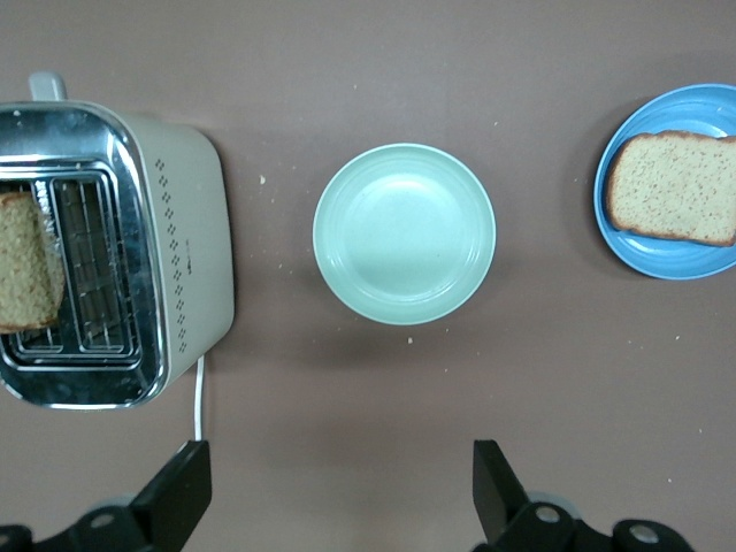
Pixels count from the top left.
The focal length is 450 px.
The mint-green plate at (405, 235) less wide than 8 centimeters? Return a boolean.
False

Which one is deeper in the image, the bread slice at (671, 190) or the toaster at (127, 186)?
The bread slice.

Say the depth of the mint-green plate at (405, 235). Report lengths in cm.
50.2 centimeters.

